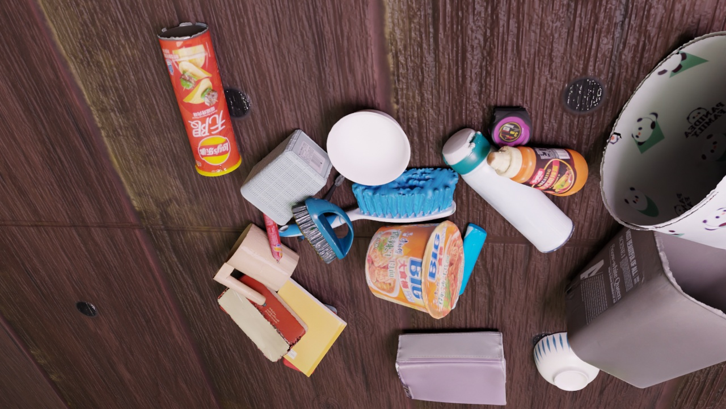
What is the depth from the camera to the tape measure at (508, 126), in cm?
71.5
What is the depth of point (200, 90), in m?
0.73
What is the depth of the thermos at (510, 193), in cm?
76.1
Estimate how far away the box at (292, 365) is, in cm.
107.5
